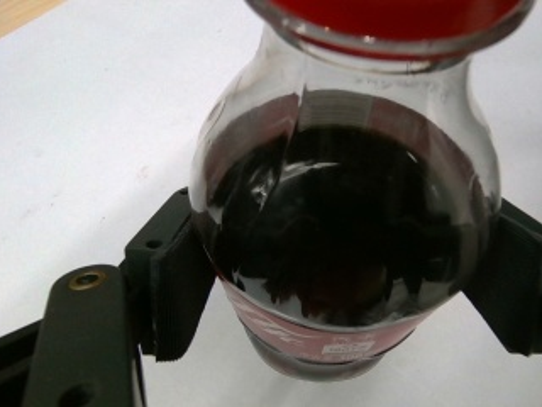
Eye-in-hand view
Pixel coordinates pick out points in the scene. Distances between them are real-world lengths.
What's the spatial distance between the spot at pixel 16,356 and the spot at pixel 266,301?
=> Around 0.045 metres
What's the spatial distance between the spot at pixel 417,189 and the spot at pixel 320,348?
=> Around 0.045 metres
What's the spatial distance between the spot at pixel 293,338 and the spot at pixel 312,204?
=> Around 0.037 metres
